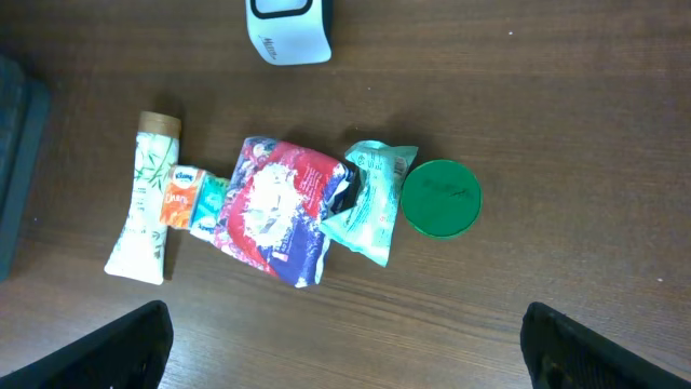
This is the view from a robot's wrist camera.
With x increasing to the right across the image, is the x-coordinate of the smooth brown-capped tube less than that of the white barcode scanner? yes
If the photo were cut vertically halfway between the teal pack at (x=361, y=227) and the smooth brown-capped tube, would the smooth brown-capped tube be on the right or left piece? left
